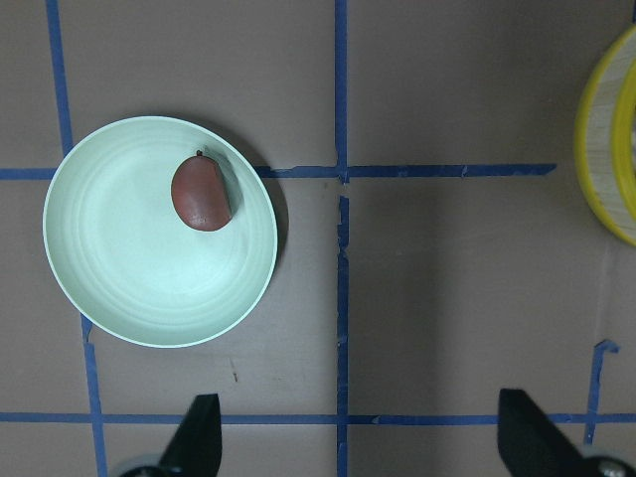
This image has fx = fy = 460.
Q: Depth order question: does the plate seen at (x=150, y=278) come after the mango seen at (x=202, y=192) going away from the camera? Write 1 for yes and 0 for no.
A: 1
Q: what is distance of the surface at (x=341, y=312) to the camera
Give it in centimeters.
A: The depth is 43.0cm.
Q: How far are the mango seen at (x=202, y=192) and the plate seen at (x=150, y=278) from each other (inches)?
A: Roughly 4.4in in a straight line.
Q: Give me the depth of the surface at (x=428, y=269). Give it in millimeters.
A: Its depth is about 421mm.
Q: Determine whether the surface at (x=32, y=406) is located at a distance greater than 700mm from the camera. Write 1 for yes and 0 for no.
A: 0
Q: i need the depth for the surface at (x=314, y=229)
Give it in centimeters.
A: It's roughly 41.5cm from the lens.
